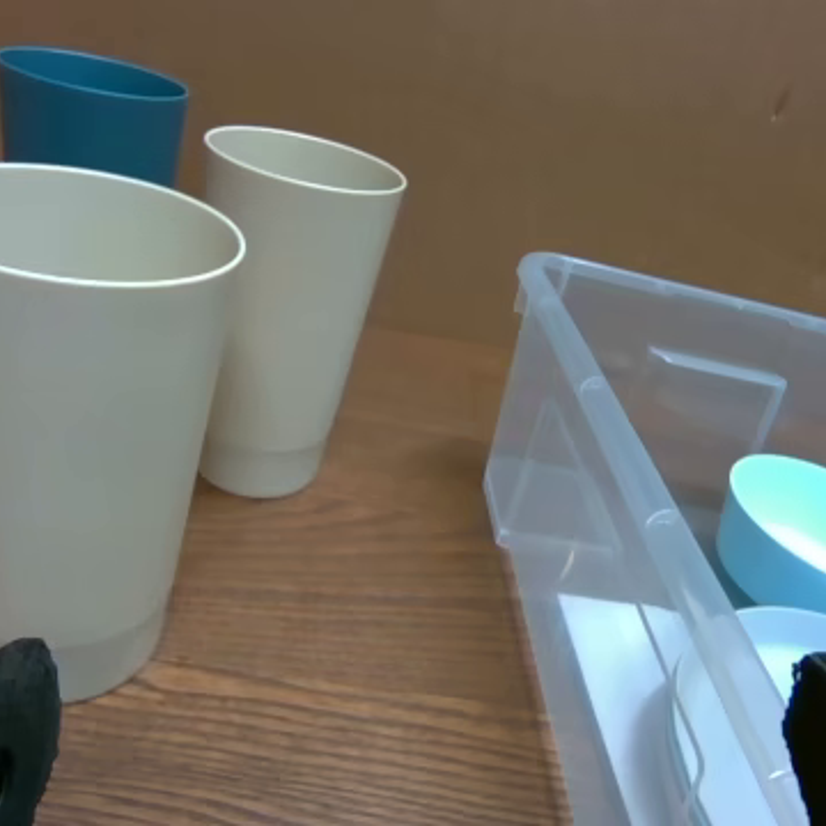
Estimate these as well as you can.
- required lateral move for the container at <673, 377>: Right.
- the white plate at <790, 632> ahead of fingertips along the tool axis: 19.3 centimetres.
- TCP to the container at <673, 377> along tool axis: 33.4 centimetres.
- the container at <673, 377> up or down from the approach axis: Down.
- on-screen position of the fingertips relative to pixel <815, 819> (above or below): Above.
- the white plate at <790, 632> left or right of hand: Right.
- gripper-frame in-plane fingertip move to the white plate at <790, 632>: Right: 16.6 centimetres, down: 16.8 centimetres.
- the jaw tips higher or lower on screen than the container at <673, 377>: Lower.
